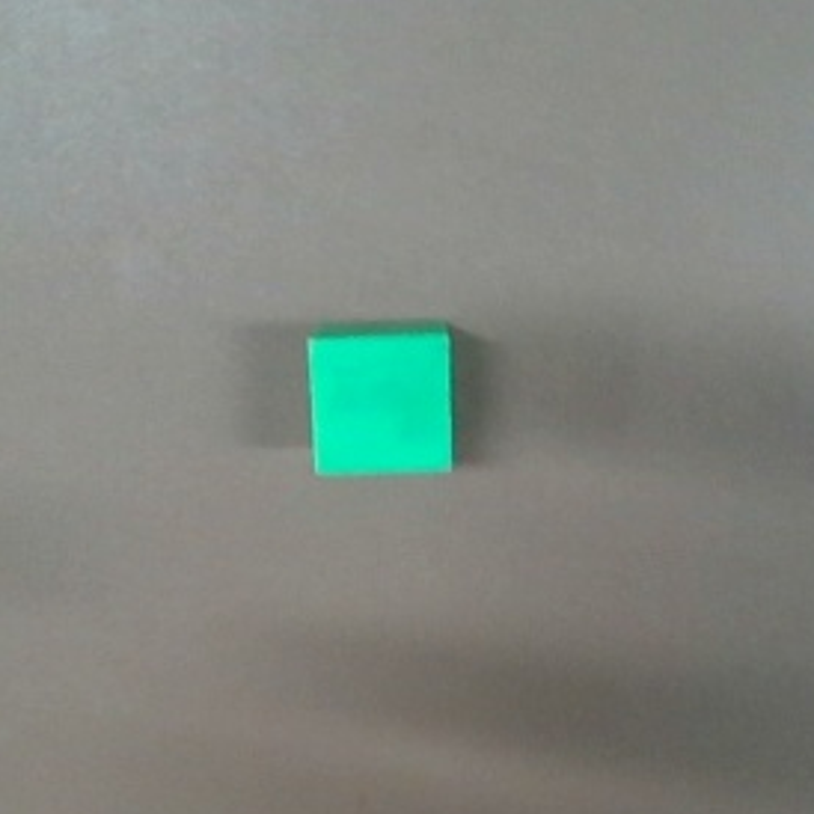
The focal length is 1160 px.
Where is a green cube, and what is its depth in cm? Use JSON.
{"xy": [381, 375], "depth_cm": 28.2}
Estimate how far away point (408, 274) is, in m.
0.300
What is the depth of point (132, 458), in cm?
31.6
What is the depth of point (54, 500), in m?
0.321
